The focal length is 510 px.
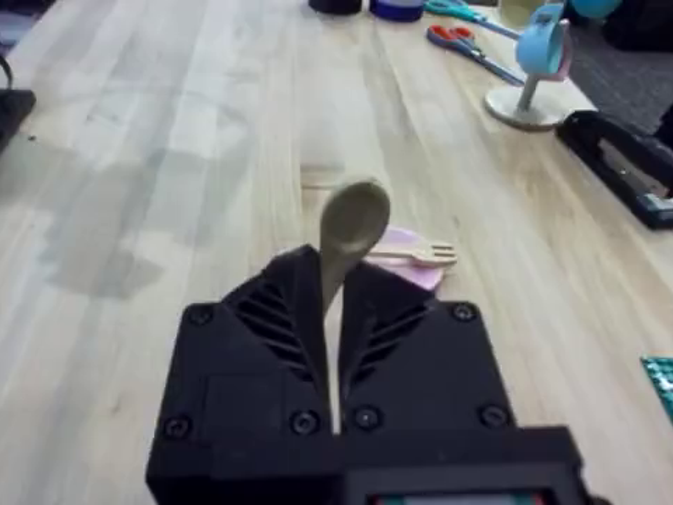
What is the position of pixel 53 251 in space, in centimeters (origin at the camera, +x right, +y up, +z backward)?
(-22.5, 0.1, -40.5)

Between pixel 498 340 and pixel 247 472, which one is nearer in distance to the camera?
pixel 247 472

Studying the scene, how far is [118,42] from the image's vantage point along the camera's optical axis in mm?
704

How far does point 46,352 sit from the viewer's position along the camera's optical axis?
33.7 centimetres

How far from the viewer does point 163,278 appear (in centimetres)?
39.6

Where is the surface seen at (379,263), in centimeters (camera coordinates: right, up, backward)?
(3.5, -0.9, -42.5)

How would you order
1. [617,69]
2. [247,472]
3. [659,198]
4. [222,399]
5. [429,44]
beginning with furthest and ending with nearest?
[617,69], [429,44], [659,198], [222,399], [247,472]

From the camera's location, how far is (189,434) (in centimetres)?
11.4

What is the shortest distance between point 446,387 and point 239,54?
0.691m

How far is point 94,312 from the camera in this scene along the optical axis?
0.365 m

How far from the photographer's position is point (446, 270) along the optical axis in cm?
43.9

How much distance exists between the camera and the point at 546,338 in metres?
0.394

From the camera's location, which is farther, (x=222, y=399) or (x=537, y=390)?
(x=537, y=390)

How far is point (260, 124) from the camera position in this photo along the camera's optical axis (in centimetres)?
58.3

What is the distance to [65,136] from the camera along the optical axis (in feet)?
1.713

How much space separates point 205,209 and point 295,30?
18.54 inches

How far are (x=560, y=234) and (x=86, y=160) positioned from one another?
0.464 m

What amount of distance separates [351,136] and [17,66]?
1.393 feet

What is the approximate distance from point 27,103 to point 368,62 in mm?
444

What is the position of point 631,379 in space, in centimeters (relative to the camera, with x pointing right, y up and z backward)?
(21.3, -9.2, -37.5)

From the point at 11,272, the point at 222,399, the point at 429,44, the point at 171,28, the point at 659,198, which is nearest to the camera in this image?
the point at 222,399

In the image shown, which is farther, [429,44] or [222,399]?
[429,44]

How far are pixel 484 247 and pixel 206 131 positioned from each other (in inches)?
12.59
